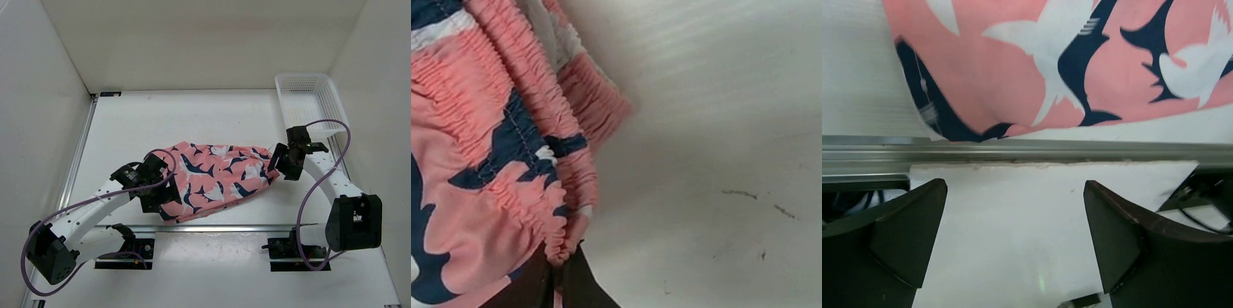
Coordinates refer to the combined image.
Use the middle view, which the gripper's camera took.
- For point <529, 268> and the gathered elastic waistband @ <521, 122>, whose distance to the camera is larger? Tell me briefly.
- The farther one is the gathered elastic waistband @ <521, 122>.
- For point <576, 196> and point <753, 247>, whose distance to the camera is larger? Tell me briefly.
- The farther one is point <753, 247>.
- For point <815, 206> and point <544, 201>, whose distance to the camera is larger? Tell me briefly.
- The farther one is point <815, 206>.
- please estimate depth for point <474, 117>
Tell me briefly.
- Roughly 0.142 metres.
- Need depth of point <536, 191> from the camera. Tell me briefly.
- I'd estimate 0.140 metres.
